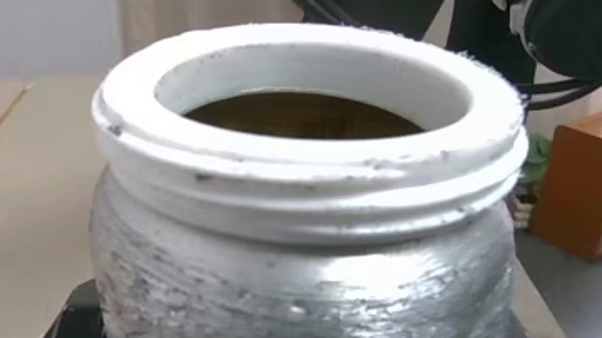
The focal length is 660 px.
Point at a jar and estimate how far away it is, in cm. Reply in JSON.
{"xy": [341, 258], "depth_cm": 5.5}
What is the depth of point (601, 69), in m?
0.283
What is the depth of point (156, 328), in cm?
6.1
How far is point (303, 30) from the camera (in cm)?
7.2
